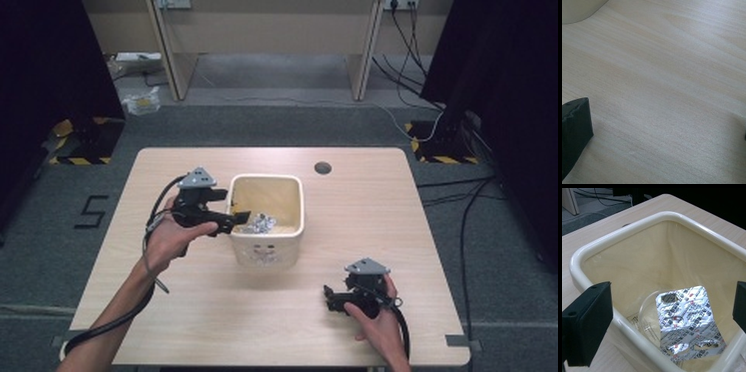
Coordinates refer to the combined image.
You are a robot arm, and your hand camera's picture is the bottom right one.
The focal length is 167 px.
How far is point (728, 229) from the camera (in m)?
0.483
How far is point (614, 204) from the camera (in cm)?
174.1
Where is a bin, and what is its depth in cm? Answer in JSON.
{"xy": [613, 237], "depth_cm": 17.3}
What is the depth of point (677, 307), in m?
0.182
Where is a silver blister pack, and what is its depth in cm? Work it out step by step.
Pixel: (688, 321)
Opposite edges: (682, 289), (695, 358)
Span in the image = √((695 - 682)² + (358 - 289)²) = 70 px
Actual span ≈ 7.1 cm
Distance = focal length · actual span / span in the image = 167 · 7.1 / 70 = 16.9 cm
